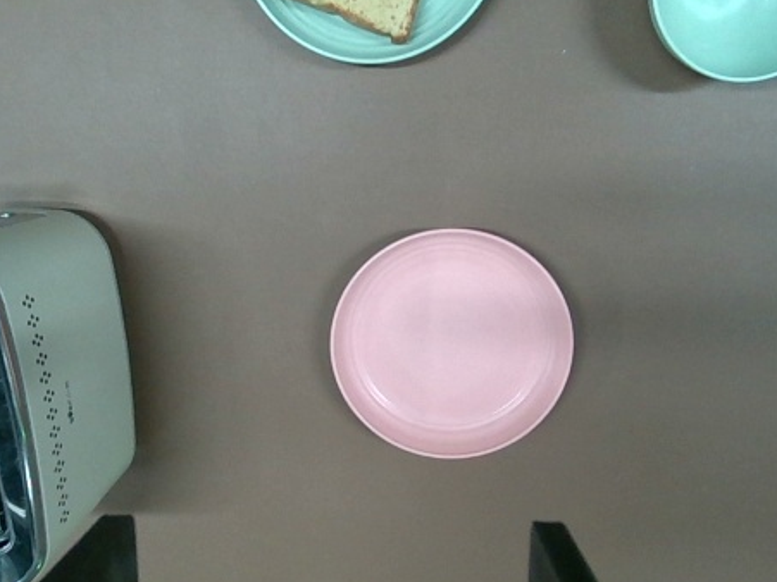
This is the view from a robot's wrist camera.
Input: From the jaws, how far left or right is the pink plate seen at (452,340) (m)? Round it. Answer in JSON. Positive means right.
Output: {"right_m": 0.07}
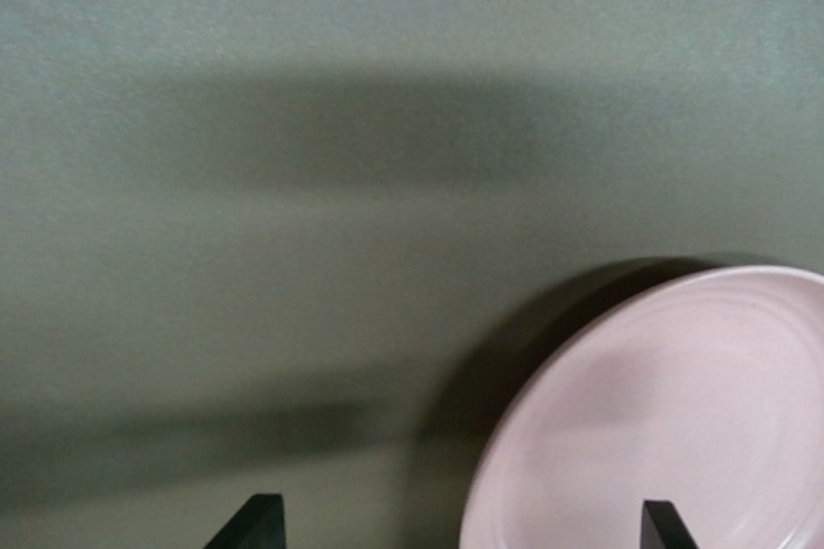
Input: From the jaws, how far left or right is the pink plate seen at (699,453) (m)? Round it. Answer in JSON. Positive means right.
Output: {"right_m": 0.10}
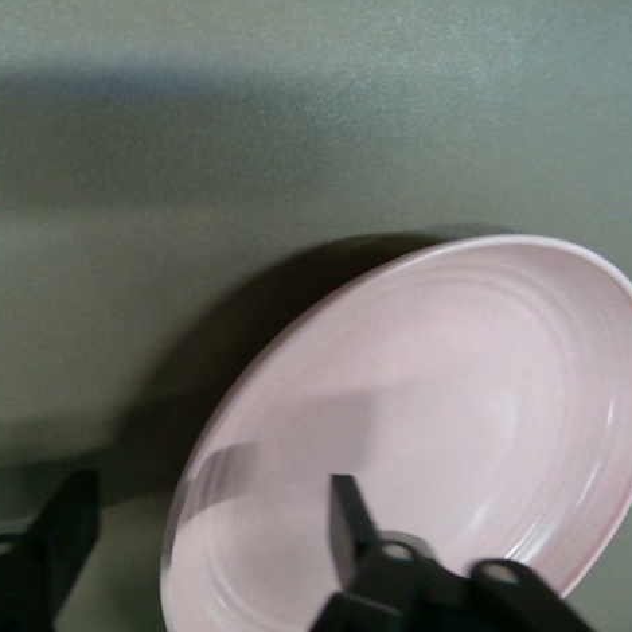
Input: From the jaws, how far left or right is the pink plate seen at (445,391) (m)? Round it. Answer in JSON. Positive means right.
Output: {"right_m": 0.08}
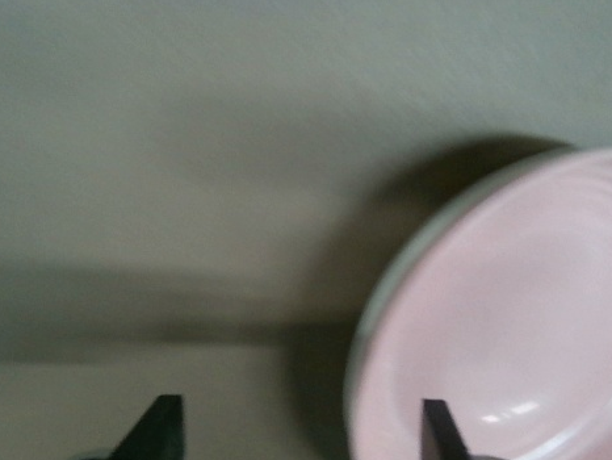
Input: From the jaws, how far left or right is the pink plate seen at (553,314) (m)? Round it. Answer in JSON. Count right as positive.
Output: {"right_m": 0.11}
